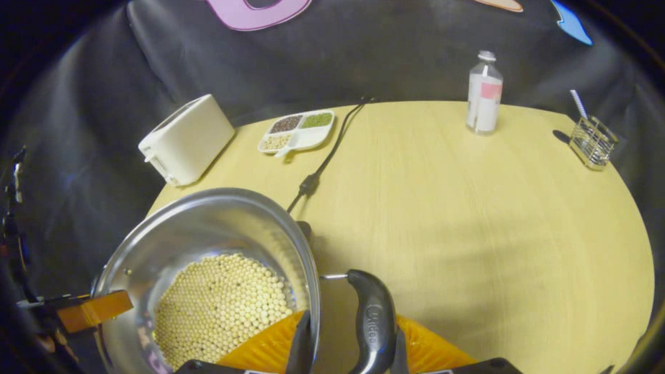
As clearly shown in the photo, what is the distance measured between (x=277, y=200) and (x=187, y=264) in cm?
18.1

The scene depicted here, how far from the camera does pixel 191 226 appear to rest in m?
0.23

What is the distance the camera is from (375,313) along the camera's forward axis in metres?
0.10

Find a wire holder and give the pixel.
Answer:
(591,141)

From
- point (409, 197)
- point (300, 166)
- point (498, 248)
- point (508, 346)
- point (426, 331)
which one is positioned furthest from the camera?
point (300, 166)

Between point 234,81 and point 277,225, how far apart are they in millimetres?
534

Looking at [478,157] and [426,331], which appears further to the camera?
[478,157]

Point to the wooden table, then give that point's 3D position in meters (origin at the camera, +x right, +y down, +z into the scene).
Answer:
(495, 228), at (0.211, 0.054, 0.242)

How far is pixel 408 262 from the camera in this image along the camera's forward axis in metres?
0.24

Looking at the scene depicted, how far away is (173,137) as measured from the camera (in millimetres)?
400

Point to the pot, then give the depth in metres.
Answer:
[192,232], 0.238 metres

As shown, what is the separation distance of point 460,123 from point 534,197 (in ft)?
0.80

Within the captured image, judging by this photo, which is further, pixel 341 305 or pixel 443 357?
pixel 341 305

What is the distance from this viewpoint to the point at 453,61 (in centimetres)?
43.4

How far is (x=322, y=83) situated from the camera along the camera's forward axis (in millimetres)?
550

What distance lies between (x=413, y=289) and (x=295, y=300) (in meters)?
0.13

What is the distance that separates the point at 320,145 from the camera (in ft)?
1.50

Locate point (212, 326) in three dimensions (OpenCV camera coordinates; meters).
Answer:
(-0.128, 0.155, 0.173)

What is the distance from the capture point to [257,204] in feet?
0.64

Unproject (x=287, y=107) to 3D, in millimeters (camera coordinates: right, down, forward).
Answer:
(-126, -258, 611)

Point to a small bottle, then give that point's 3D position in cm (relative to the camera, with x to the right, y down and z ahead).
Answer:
[484,95], at (26.5, -20.1, 32.3)
